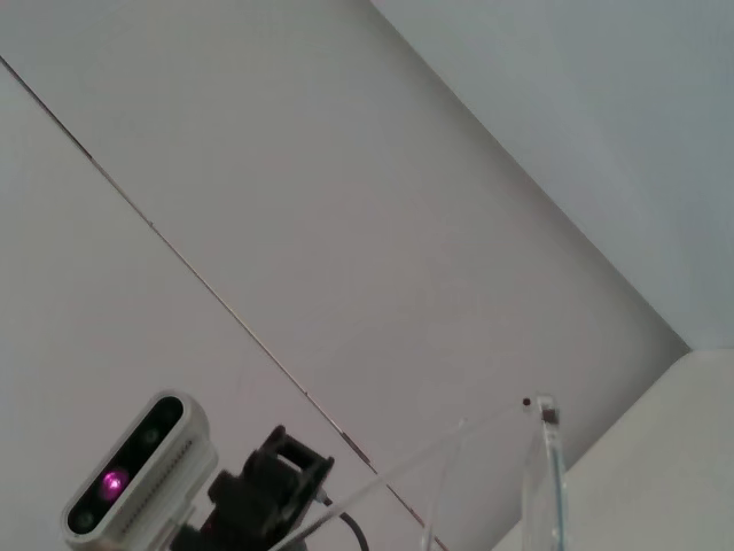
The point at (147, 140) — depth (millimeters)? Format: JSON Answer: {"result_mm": 773}
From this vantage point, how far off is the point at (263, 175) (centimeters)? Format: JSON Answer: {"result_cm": 77.9}
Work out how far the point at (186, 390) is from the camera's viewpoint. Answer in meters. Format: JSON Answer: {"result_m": 0.742}
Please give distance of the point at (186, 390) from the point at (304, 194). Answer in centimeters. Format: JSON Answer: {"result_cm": 24.9}
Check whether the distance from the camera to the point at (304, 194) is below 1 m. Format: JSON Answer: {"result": true}
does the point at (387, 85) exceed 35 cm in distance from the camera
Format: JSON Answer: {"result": true}
